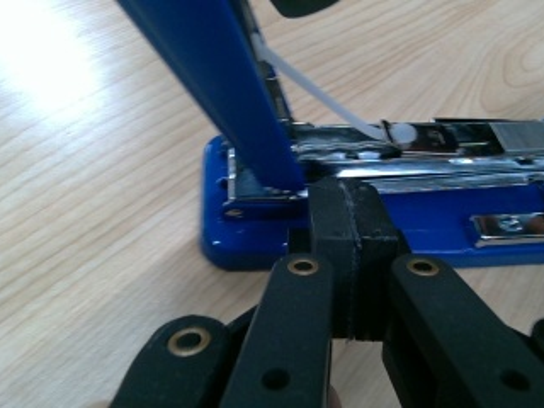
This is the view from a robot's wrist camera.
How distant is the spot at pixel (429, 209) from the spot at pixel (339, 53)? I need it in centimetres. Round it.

It comes to 10 cm.

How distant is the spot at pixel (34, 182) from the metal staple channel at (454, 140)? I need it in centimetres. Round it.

It comes to 14 cm.

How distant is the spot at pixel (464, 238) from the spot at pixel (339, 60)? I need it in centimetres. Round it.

It comes to 11 cm.

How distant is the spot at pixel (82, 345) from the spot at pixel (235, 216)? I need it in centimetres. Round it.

It comes to 5 cm.

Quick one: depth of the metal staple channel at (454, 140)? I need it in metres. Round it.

Somewhere near 0.11 m.

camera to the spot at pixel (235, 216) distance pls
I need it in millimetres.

Looks like 109 mm.

